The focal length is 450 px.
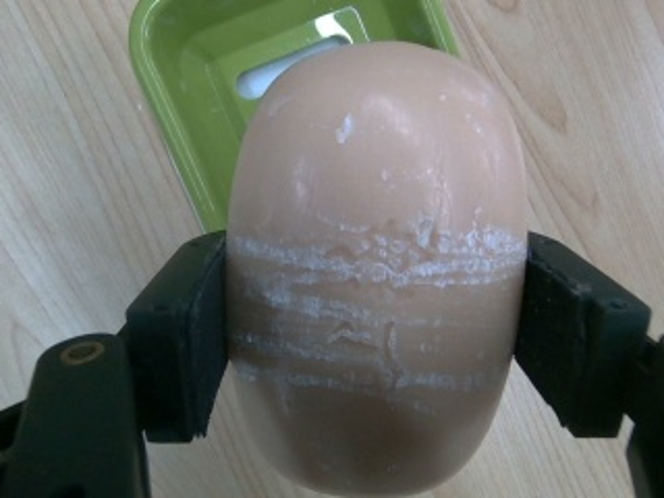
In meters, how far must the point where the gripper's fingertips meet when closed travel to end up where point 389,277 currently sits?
0.038

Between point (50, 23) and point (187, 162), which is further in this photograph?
point (50, 23)

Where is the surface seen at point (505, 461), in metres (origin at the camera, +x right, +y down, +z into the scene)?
(0.072, 0.089, 0.185)

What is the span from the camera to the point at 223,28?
0.150m

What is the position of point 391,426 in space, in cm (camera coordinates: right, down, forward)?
(1.1, 3.2, 8.0)

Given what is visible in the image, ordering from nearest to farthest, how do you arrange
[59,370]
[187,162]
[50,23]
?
[59,370] < [187,162] < [50,23]

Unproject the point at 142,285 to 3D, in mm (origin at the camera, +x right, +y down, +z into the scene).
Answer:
(-71, 14, 170)

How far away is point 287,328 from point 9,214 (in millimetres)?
142

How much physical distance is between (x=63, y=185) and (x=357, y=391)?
143mm

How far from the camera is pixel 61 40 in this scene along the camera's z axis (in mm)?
162

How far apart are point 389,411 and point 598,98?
0.165m

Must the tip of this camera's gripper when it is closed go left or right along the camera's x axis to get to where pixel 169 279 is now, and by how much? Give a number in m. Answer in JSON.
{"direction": "left", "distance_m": 0.038}

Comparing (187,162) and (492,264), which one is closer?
(492,264)

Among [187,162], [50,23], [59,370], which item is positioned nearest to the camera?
[59,370]

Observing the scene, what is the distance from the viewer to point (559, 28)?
175 mm

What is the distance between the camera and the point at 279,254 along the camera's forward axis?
77 millimetres

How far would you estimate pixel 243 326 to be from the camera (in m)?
0.083

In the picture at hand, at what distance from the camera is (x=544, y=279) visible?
80 mm

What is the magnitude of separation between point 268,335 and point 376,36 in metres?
0.124

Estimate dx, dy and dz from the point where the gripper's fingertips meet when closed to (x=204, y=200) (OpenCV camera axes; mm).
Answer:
(-49, -21, 22)

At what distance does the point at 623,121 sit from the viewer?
0.179 m

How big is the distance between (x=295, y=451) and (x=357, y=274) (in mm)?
38

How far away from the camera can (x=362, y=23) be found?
6.30 inches

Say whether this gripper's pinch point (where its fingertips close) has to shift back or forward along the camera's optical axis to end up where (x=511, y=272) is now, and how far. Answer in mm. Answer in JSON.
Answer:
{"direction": "back", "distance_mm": 32}

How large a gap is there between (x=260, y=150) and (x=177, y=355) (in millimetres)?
36

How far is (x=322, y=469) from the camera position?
8.5 centimetres
